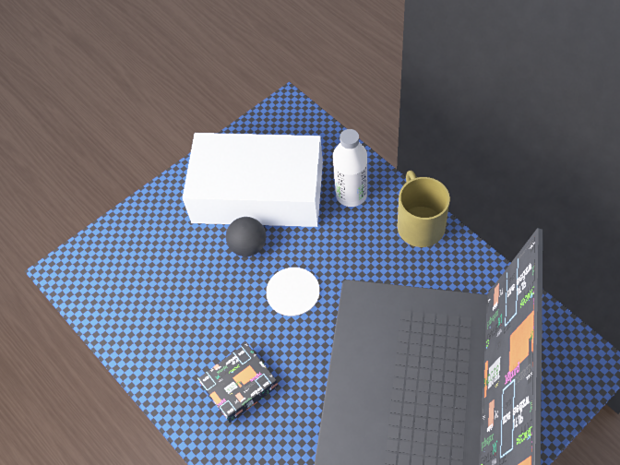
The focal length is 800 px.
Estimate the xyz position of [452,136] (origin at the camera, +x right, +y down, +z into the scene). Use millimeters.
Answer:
(333, -225, 1856)

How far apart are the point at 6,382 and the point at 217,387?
4.144 ft

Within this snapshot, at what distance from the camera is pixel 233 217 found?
1.365m

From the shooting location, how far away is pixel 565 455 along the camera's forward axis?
80.13 inches

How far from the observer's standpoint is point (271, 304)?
4.259ft

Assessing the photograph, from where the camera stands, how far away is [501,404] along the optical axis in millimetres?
1087

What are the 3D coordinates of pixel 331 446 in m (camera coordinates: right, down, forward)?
(0.032, 0.310, 1.164)

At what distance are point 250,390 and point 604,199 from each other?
82.1 centimetres

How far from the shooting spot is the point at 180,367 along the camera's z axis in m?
1.257

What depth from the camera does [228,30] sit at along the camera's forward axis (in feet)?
9.470

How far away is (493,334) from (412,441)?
19.9 centimetres

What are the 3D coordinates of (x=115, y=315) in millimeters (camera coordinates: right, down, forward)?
(-313, 135, 1310)

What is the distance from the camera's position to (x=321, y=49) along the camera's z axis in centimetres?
281.4

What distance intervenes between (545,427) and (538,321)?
0.238 metres

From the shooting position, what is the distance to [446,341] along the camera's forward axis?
123.5cm

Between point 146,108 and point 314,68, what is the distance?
585 mm

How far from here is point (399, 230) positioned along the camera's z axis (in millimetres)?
1346

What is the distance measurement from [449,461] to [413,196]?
440 millimetres
